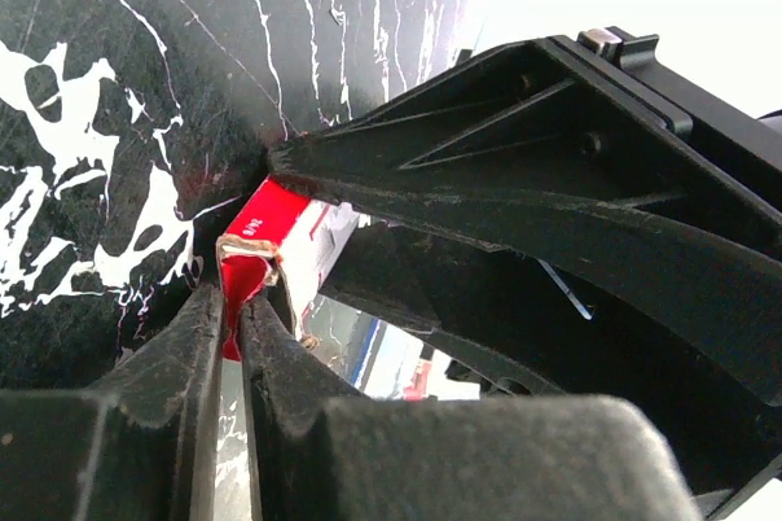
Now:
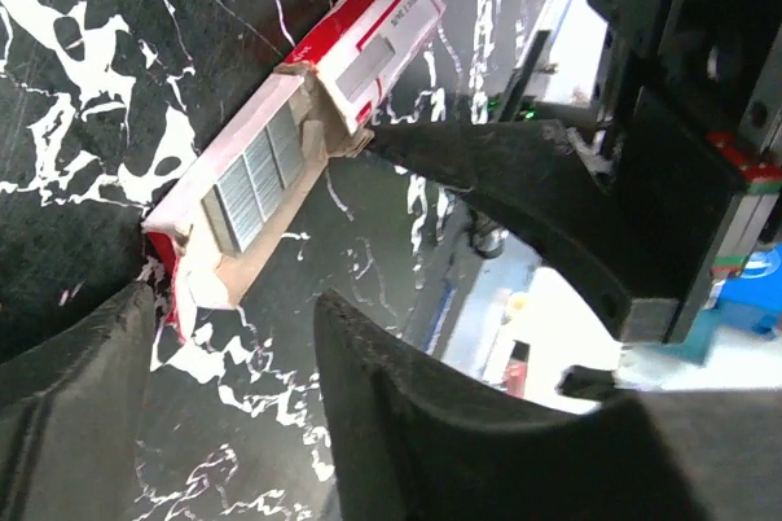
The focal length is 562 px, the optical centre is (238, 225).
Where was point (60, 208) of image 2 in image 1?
[24, 314]
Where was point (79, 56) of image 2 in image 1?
[55, 116]
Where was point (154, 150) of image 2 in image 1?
[135, 222]
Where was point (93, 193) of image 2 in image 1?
[65, 288]
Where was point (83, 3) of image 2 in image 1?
[62, 45]
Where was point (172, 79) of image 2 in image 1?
[159, 133]
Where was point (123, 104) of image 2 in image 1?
[104, 171]
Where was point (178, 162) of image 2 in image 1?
[159, 231]
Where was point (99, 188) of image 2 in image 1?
[71, 280]
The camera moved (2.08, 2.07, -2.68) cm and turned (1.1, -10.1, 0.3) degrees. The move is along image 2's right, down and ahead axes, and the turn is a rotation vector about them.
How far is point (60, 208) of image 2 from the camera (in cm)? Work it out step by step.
In image 1: (24, 314)
Lens distortion: small
Without the rotation = (24, 314) rotated by (-1.1, 10.1, -0.3) degrees = (131, 321)
Shift in y = 321 − 208 = 113 px
Pixels from centre = 321 − 225 = 96 px
Depth = (focal length × move down − pixels from centre × move ahead) ÷ shift = (562 × 2.07 − 96 × (-2.68)) ÷ 113 = (1163.34 − (-257.28)) ÷ 113 = 1420.62 ÷ 113 = 12.6 cm
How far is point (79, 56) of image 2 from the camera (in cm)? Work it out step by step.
In image 1: (55, 116)
Lens distortion: small
Without the rotation = (55, 116) rotated by (-1.1, 10.1, -0.3) degrees = (160, 132)
Shift in x = 160 − 79 = 81 px
Pixels from centre = 160 − 238 = -78 px
Depth = (focal length × move right − pixels from centre × move ahead) ÷ shift = (562 × 2.08 − (-78) × (-2.68)) ÷ 81 = (1168.96 − 209.04) ÷ 81 = 959.92 ÷ 81 = 11.9 cm
